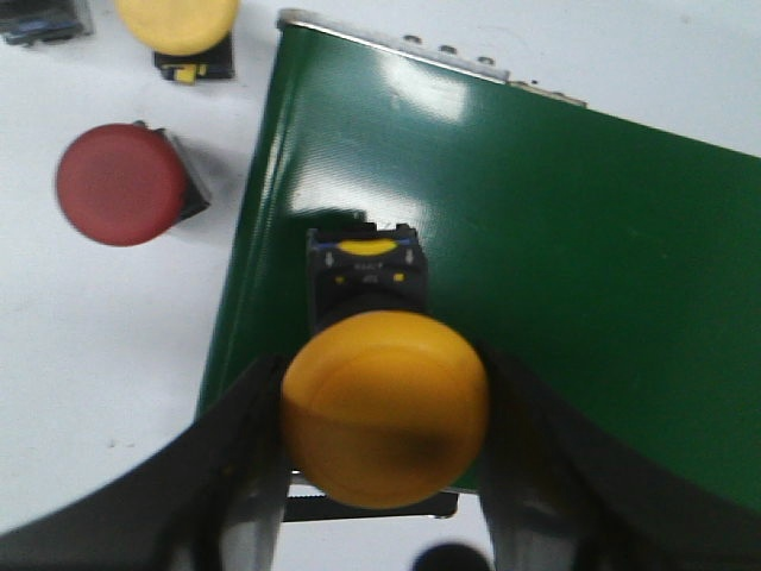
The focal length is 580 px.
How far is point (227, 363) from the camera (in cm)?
20.2
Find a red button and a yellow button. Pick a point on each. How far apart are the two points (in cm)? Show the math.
Red button: at (120, 179), depth: about 18.6 cm
Yellow button: at (175, 26), depth: about 18.3 cm
Difference in the image plane: about 5.1 cm
Depth difference = 18.6 - 18.3 = 0.3 cm
Total distance = sqrt(difference in the image plane^2 + depth difference^2) = sqrt(5.1^2 + 0.3^2) = 5.1 cm
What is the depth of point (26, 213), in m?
0.249
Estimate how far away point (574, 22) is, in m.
0.280
